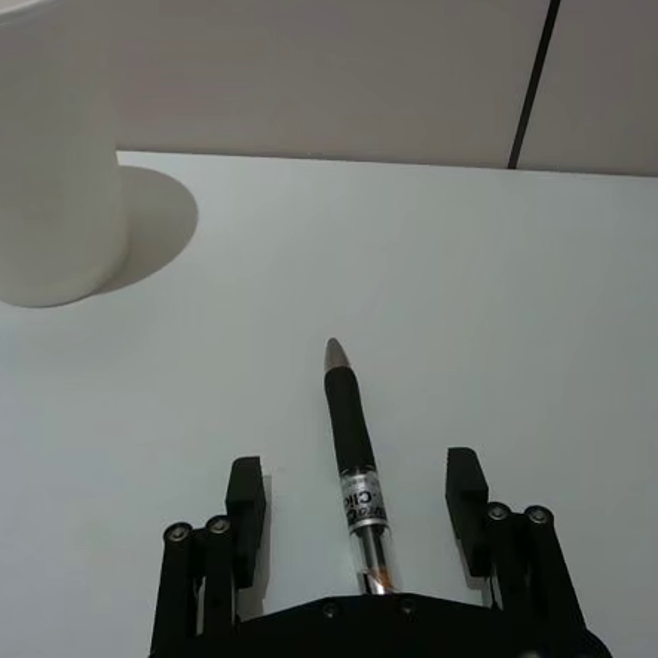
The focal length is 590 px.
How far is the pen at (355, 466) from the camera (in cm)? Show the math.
Actual size ≈ 1.1 cm
Opposite edges: (339, 470), (374, 463)
Size in the image = √((374 - 339)² + (470 - 463)²) = 36 px
Depth = focal length · actual size / size in the image = 590 · 1.1 / 36 = 18.0 cm
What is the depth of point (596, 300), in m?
0.251
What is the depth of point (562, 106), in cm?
28.2
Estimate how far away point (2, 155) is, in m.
0.181
